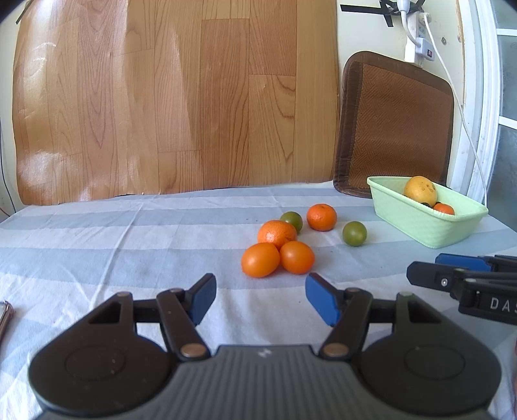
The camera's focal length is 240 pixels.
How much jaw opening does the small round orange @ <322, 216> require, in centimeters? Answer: 3.9cm
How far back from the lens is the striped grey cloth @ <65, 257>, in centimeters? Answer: 21.1cm
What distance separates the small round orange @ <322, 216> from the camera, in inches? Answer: 11.2in
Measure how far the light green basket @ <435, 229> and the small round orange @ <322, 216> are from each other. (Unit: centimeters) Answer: 14.6cm
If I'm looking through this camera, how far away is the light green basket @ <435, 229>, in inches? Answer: 9.4in
